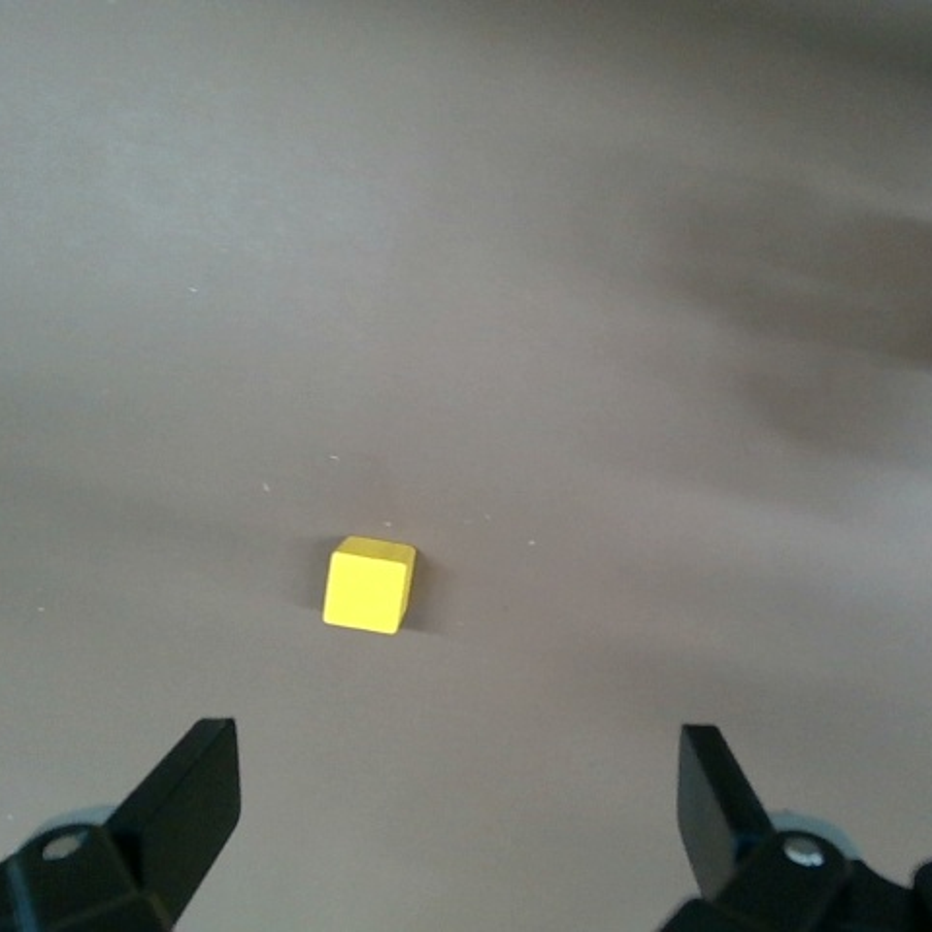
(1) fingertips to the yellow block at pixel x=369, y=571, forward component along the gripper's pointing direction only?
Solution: 32.6 centimeters
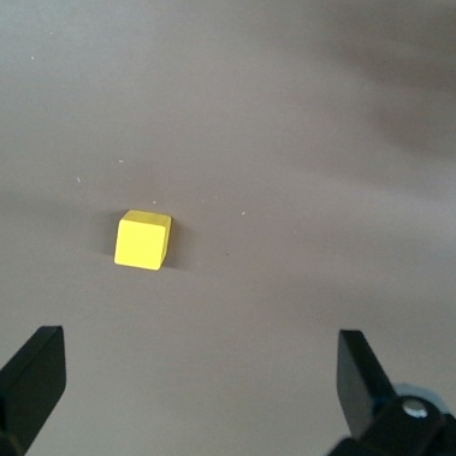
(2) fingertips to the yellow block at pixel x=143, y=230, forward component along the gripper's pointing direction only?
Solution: 32.8 centimeters
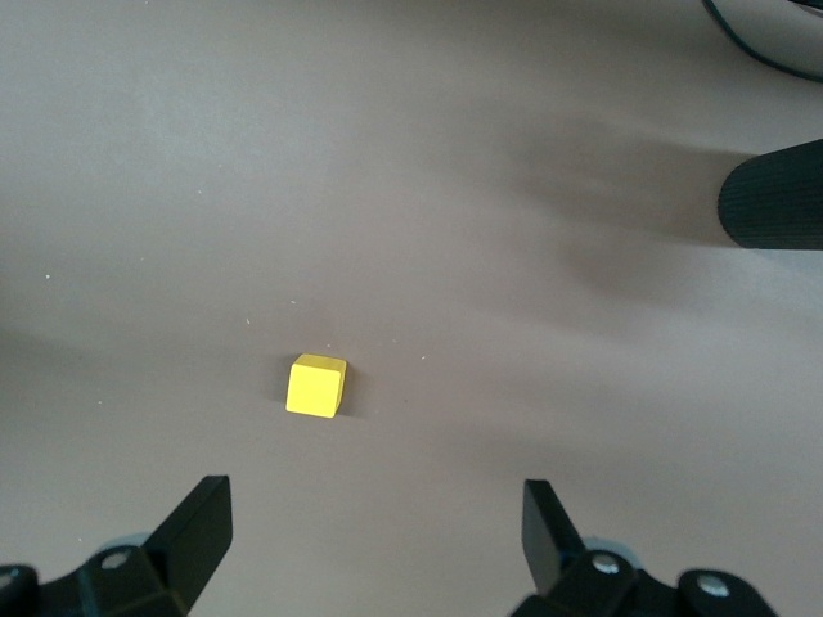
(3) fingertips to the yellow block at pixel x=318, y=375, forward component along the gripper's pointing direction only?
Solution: 32.9 centimeters
